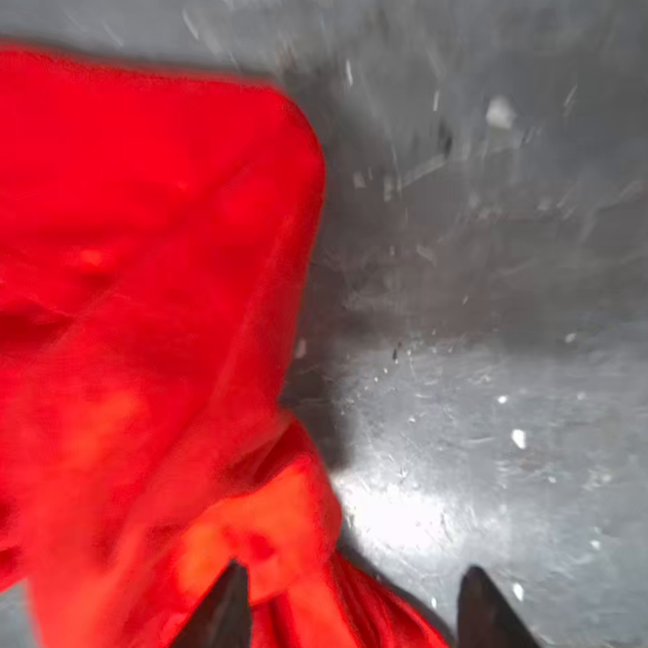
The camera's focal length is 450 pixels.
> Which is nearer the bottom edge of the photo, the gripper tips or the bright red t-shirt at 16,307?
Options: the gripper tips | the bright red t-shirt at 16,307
the gripper tips
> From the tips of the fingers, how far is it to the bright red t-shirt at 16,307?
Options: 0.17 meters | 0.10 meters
0.17 meters
